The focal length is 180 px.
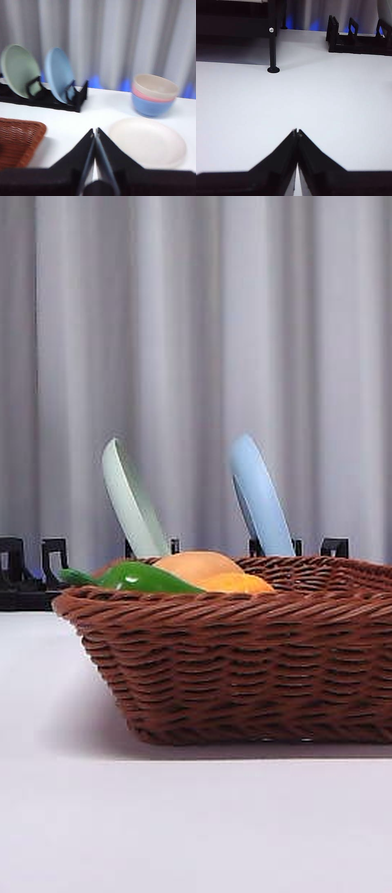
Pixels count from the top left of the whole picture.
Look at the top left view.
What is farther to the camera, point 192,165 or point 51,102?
point 51,102

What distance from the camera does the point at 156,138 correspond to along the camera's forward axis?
0.52 meters

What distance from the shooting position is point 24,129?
1.461 ft

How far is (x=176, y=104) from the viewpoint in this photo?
739mm

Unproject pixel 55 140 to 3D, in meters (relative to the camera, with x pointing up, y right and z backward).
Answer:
(-0.115, -0.115, -0.494)

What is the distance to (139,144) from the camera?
0.50 m

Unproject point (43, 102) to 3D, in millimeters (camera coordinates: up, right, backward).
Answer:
(-17, -194, -646)

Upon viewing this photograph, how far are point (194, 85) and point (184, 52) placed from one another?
6.76 inches

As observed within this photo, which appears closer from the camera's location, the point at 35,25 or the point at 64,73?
the point at 64,73

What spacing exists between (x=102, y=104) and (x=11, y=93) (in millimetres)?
340

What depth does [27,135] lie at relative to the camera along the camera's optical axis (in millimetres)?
445

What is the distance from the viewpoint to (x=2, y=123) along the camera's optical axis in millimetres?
448

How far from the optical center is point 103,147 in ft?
0.33

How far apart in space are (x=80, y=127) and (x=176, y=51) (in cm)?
48.9

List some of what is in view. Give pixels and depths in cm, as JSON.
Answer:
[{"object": "basket", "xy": [10, 130], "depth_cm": 44.7}, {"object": "white plate", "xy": [147, 142], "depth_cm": 50.5}]

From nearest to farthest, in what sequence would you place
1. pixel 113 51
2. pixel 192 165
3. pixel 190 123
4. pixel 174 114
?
1. pixel 192 165
2. pixel 190 123
3. pixel 174 114
4. pixel 113 51

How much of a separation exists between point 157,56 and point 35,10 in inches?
20.89

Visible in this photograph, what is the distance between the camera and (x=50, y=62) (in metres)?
0.58
